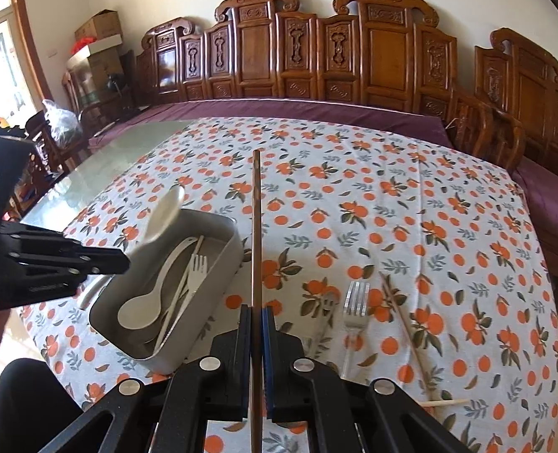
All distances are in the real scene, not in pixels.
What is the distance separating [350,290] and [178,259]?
9.22 inches

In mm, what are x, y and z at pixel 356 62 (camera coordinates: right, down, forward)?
(393, -809, 1041)

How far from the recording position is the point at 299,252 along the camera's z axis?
346 mm

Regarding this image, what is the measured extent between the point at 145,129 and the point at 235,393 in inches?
40.74

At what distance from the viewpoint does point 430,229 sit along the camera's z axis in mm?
360

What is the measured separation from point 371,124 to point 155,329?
987 millimetres

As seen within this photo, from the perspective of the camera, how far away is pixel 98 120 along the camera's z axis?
138.2 centimetres

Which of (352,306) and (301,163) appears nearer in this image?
(352,306)

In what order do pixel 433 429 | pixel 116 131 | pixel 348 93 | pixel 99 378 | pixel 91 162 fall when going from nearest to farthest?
pixel 433 429
pixel 99 378
pixel 91 162
pixel 348 93
pixel 116 131

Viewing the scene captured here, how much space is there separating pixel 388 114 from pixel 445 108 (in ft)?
1.062

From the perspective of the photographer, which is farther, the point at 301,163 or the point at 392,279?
the point at 301,163

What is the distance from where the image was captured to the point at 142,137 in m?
0.780

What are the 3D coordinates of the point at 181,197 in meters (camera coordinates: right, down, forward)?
(-0.092, -0.029, 0.231)

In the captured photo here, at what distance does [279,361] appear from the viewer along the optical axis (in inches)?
3.12

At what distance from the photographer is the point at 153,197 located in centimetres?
48.5

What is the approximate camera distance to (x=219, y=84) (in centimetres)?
139.3

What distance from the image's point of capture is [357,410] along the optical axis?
6.1 centimetres

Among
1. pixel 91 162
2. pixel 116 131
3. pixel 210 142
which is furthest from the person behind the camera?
pixel 116 131

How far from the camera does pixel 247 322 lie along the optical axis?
102mm

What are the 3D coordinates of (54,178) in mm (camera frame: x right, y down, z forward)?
(-1186, -298, 974)

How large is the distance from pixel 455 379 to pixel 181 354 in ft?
1.005

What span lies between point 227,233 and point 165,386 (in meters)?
0.289

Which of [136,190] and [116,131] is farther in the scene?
[116,131]
